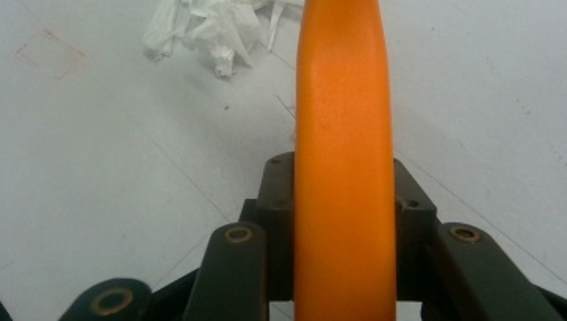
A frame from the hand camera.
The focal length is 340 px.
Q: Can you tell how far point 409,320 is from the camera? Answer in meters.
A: 0.16 m, roughly.
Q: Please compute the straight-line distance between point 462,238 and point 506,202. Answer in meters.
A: Best guess: 0.13 m.
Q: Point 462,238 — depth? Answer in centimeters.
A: I'd say 7 cm.
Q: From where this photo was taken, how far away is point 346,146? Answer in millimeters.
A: I'd say 75 mm.
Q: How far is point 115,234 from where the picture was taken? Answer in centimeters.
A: About 18 cm.
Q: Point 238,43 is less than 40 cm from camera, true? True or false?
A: true
